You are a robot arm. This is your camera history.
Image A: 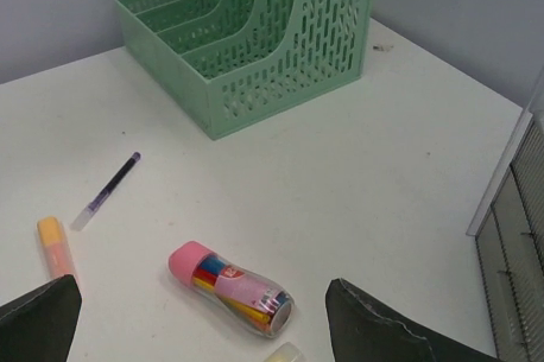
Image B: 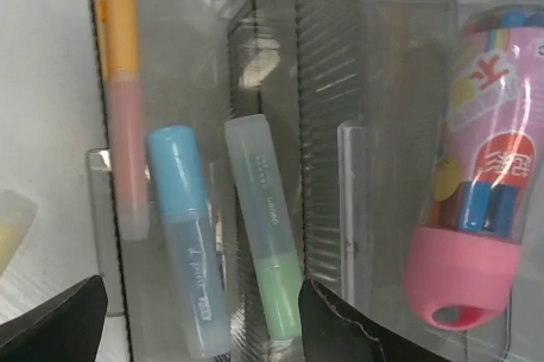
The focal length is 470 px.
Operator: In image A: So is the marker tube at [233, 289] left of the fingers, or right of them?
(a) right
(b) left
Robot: a
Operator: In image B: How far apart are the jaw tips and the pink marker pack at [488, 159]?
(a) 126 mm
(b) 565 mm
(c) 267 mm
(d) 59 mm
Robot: a
